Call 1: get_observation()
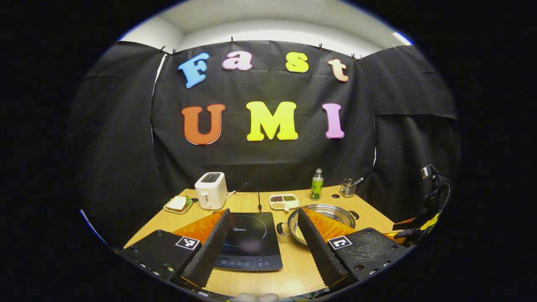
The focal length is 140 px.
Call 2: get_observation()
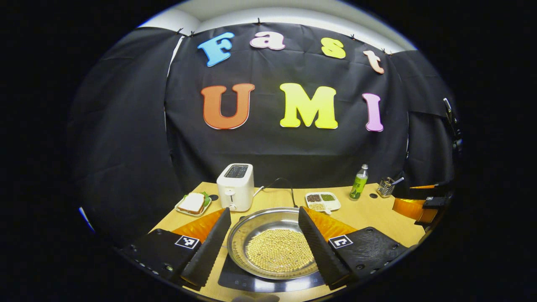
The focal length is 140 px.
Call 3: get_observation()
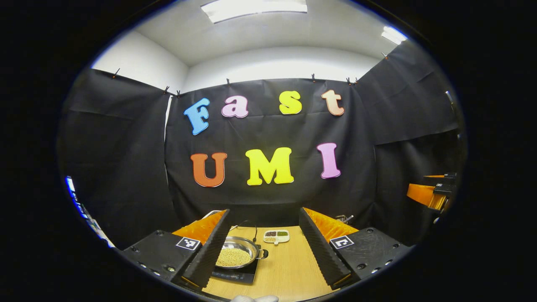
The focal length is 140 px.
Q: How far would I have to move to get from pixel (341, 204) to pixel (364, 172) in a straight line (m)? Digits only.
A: 0.335
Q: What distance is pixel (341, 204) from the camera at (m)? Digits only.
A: 0.838
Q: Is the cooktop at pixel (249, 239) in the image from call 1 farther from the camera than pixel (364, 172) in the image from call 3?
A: Nope
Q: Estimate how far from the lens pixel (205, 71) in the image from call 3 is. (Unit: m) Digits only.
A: 1.380
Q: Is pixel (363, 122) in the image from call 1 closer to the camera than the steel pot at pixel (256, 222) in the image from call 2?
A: Nope
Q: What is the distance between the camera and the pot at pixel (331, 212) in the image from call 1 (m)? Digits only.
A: 0.475
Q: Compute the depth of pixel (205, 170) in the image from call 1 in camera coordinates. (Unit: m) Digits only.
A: 0.829
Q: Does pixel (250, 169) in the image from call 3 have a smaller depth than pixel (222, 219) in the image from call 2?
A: Nope
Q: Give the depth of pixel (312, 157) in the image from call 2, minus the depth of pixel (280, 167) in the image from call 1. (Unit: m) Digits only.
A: -0.152
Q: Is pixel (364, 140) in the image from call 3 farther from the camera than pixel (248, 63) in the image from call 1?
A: Yep
